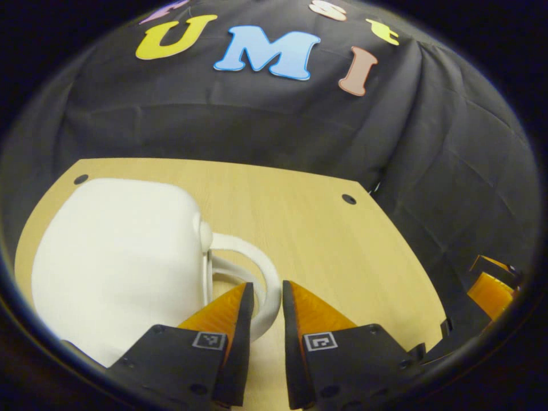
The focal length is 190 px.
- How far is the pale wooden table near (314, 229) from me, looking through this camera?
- The pale wooden table near (314, 229) is at a depth of 45.3 cm.
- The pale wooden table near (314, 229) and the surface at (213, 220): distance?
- distance from the pale wooden table near (314, 229) to the surface at (213, 220) is roughly 24.9 cm
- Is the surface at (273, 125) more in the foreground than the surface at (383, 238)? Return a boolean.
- false
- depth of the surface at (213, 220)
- The distance between the lens and the surface at (213, 220) is 40.2 cm.
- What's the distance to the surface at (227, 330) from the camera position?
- The surface at (227, 330) is at a depth of 7.8 cm.
